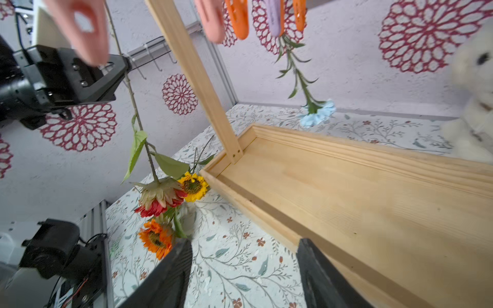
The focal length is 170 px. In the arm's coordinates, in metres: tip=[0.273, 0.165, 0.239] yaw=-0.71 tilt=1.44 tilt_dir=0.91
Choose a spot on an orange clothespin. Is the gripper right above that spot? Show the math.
Orange clothespin: pixel (238, 28)
Spot straight below the gripper: below the image
Offset right in the image ~ 0.026 m
Offset up in the image ~ 0.161 m
Image right, in the arm's axes = (cos(yaw), sin(yaw)) = (cos(-0.71), sin(-0.71)) = (0.758, -0.652)
Image up, in the arm's axes = (-sin(yaw), cos(yaw)) = (0.652, 0.758)
Move = offset right * image right + offset up * image up = 0.026 * (0.758, -0.652) + 0.161 * (0.652, 0.758) = (0.125, 0.105) m
New position = tip + move = (0.273, 0.165) + (0.125, 0.105) = (0.398, 0.270) m
Distance to move = sqrt(0.125**2 + 0.105**2) = 0.163 m
Lined up (within 0.02 m)? 0.163 >= 0.02, so no
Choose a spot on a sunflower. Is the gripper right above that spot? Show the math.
Sunflower: pixel (194, 184)
Spot straight below the gripper: below the image
Offset right in the image ~ -0.229 m
Offset up in the image ~ 0.303 m
Image right, in the arm's axes = (cos(yaw), sin(yaw)) = (cos(-0.71), sin(-0.71)) = (0.758, -0.652)
Image up, in the arm's axes = (-sin(yaw), cos(yaw)) = (0.652, 0.758)
Move = offset right * image right + offset up * image up = -0.229 * (0.758, -0.652) + 0.303 * (0.652, 0.758) = (0.024, 0.379) m
New position = tip + move = (0.273, 0.165) + (0.024, 0.379) = (0.297, 0.544) m
Distance to move = sqrt(0.024**2 + 0.379**2) = 0.380 m
Lined up (within 0.02 m)? 0.380 >= 0.02, so no
